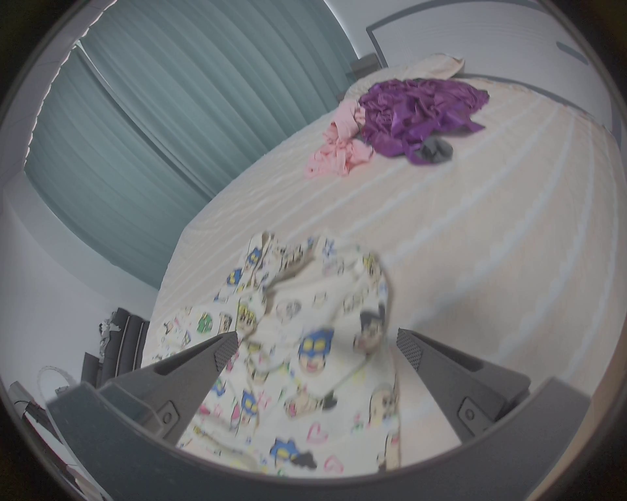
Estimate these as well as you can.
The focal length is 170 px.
Along the camera's viewing axis, pixel (168, 156) is 98.8cm out.
Looking through the camera, pixel (373, 319) is about 14.1cm away.
In this photo, of pixel (320, 403) and pixel (274, 106), the more distant one is pixel (274, 106).
The range from the camera to pixel (294, 123) is 118.9cm.
